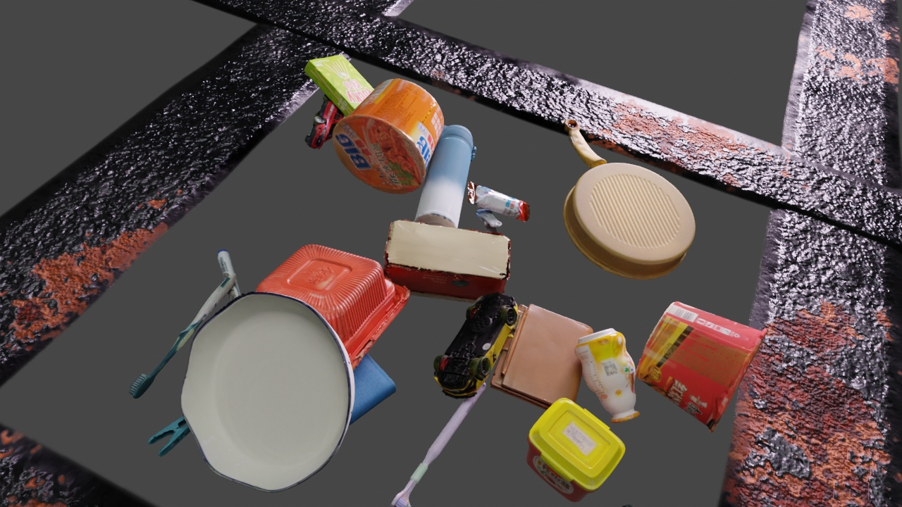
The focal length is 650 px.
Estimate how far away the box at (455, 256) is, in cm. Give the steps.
Edge pixels: (384, 254), (509, 272)
True size: about 17.3 cm
Size in pixels = sqrt((509 - 384)^2 + (272 - 254)^2) = 126 px
Distance from the camera = focal length * true size / size in pixels = 650 * 17.3 / 126 = 89.2 cm
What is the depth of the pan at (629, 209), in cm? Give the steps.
Edge pixels: (571, 141), (695, 221)
True size: about 23.6 cm
Size in pixels = sqrt((695 - 571)^2 + (221 - 141)^2) = 148 px
Distance from the camera = focal length * true size / size in pixels = 650 * 23.6 / 148 = 103.6 cm
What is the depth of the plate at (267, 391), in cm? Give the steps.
Edge pixels: (267, 293), (267, 491)
True size: about 21.3 cm
Size in pixels = 491 - 293 = 198 px
Distance from the camera = focal length * true size / size in pixels = 650 * 21.3 / 198 = 69.9 cm
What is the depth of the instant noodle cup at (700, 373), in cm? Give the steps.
Edge pixels: (763, 330), (710, 430)
True size: about 13.7 cm
Size in pixels = sqrt((763 - 710)^2 + (430 - 330)^2) = 113 px
Distance from the camera = focal length * true size / size in pixels = 650 * 13.7 / 113 = 78.8 cm
